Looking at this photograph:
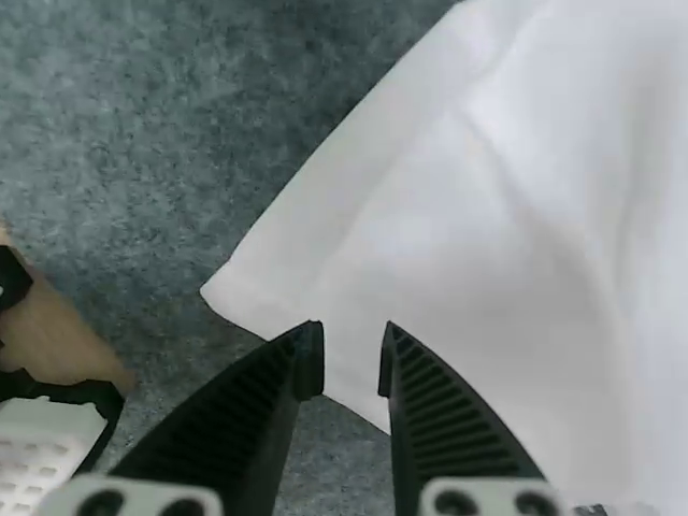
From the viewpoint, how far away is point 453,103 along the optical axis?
126 millimetres

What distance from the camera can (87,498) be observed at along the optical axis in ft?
0.227

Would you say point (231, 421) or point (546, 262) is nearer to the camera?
point (231, 421)

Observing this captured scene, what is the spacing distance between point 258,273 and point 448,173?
0.062 meters

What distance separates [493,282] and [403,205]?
3.7cm

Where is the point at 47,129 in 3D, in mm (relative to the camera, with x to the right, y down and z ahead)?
(-80, -34, 127)

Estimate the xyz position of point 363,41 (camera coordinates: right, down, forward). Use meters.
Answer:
(0.002, -0.054, 0.120)

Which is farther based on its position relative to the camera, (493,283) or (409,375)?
(493,283)

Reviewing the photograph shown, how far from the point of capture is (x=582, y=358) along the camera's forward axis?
156 millimetres

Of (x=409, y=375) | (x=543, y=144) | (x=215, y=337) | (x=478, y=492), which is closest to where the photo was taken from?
(x=478, y=492)

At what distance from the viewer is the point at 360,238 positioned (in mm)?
140

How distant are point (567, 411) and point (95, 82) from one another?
173mm

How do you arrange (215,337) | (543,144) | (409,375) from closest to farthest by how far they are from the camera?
(409,375)
(543,144)
(215,337)

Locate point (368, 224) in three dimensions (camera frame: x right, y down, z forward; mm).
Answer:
(4, -10, 139)

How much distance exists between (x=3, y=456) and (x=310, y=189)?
0.131m

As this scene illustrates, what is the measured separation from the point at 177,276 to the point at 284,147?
5.1 cm

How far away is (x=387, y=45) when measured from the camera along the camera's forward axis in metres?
0.121

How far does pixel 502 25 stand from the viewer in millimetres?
119

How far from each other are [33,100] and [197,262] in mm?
58

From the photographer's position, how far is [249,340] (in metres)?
0.155

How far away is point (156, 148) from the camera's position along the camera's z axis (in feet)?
0.426

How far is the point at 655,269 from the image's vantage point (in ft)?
0.470

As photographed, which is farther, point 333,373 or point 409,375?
point 333,373
